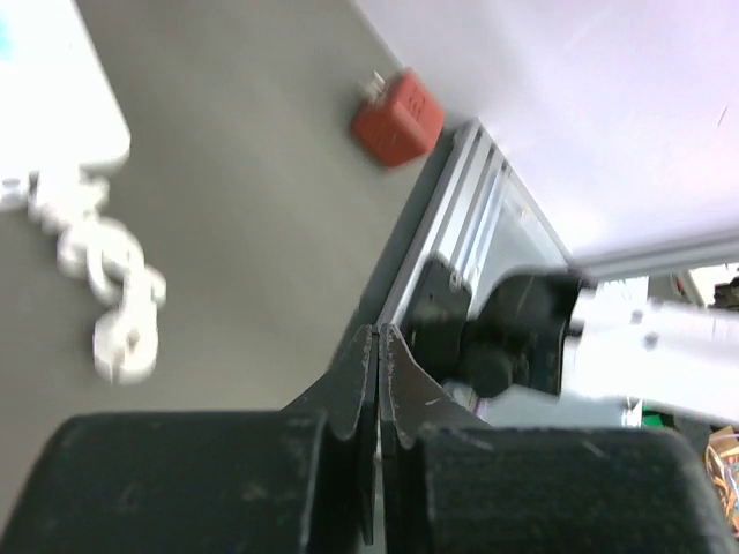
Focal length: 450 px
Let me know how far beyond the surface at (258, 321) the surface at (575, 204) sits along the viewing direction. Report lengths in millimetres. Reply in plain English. The distance from the camera to the surface at (575, 204) exceeds that to the surface at (258, 321) by 304 millimetres.
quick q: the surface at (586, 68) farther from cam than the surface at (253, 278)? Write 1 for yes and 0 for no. 1
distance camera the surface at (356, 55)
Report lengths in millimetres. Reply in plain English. The surface at (356, 55) is at a depth of 432 millimetres.
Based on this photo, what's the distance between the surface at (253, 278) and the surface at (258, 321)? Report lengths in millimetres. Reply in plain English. The vector from the surface at (253, 278) to the surface at (258, 321) has a length of 30 millimetres.
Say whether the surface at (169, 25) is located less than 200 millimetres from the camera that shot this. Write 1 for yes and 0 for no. 0
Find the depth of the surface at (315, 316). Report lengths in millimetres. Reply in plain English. The estimated depth of the surface at (315, 316) from the camera is 348 millimetres.
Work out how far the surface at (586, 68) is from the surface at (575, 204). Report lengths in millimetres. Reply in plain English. The distance from the surface at (586, 68) to the surface at (575, 204) is 195 millimetres.
